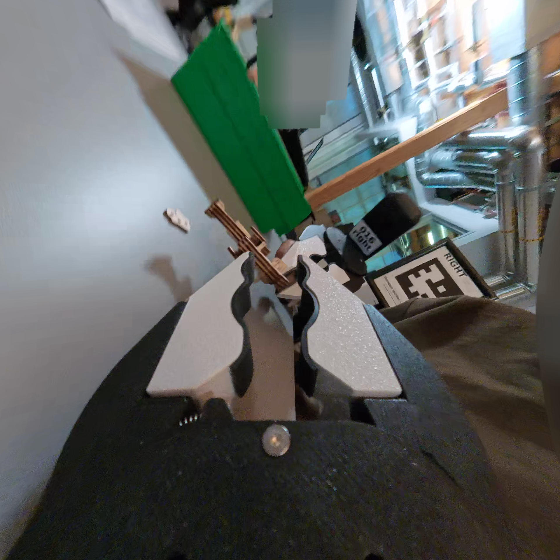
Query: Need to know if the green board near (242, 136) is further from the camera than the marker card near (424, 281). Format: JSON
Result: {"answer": false}
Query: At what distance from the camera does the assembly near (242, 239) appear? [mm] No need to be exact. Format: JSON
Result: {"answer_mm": 173}
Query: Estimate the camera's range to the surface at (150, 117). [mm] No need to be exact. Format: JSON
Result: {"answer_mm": 244}
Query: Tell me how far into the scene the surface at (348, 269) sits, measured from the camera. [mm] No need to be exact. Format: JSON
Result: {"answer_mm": 271}
